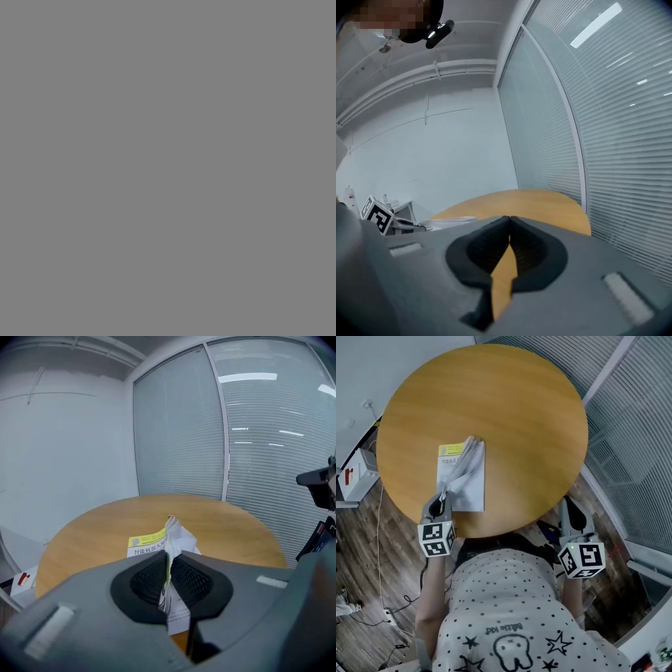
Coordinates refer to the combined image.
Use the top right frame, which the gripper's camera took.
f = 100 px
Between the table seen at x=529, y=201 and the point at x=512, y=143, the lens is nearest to the table seen at x=529, y=201.
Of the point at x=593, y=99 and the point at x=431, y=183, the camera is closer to the point at x=593, y=99.
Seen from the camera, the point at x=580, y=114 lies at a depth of 0.415 metres.
